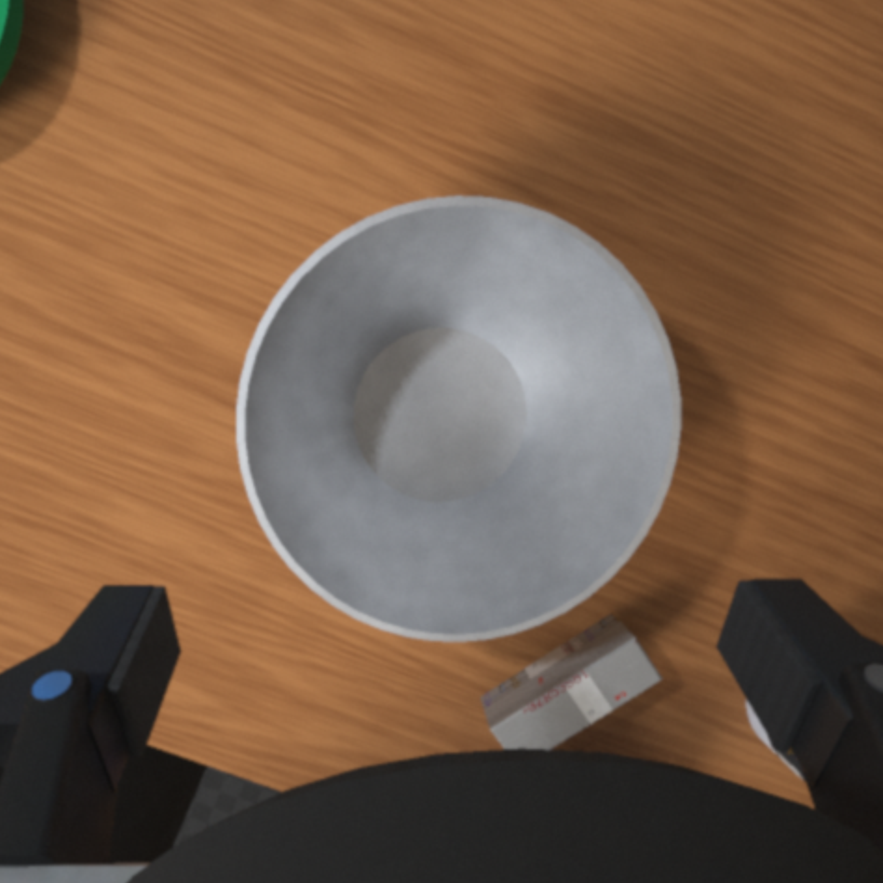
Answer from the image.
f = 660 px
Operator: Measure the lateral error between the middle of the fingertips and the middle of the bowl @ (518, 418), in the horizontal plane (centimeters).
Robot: 2.4
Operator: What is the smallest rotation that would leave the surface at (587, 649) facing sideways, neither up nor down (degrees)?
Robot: 0
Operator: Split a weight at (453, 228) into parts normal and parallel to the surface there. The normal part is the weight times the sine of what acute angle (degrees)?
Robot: 19
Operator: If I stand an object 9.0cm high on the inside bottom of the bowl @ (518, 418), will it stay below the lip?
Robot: no
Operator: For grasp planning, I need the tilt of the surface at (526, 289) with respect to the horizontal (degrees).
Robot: 63
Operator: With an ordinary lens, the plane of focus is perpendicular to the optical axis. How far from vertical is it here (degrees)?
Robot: 82
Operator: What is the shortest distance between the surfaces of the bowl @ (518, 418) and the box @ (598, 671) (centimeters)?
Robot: 5.6
